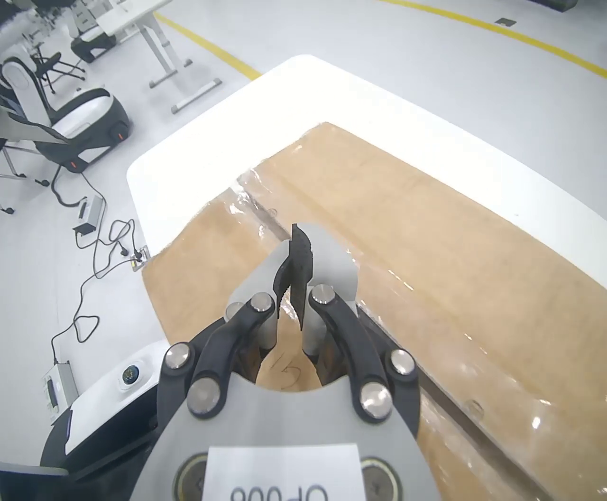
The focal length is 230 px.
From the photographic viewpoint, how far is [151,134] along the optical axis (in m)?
1.74

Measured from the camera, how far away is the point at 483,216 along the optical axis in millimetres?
151

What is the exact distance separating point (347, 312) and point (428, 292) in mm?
87

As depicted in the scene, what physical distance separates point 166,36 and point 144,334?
3.50 metres

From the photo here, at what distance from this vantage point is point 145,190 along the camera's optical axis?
20.51 inches

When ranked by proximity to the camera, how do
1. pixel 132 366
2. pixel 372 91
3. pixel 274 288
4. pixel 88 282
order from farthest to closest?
pixel 88 282 → pixel 132 366 → pixel 372 91 → pixel 274 288

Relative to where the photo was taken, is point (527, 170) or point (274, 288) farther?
point (527, 170)

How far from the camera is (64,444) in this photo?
561 millimetres

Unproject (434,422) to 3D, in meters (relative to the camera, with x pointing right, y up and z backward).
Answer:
(0.074, -0.095, -0.111)

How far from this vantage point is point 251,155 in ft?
1.59

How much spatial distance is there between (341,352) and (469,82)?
71.43 inches

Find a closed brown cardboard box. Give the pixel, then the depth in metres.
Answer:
[427, 222], 0.159 metres

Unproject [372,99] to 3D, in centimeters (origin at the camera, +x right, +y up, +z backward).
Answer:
(16.7, 29.8, -46.6)

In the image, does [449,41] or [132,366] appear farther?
[449,41]

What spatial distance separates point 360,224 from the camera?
170mm

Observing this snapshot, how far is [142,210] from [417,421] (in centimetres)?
58.2

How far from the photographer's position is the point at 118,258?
126.8 centimetres

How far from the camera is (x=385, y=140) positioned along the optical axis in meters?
0.41
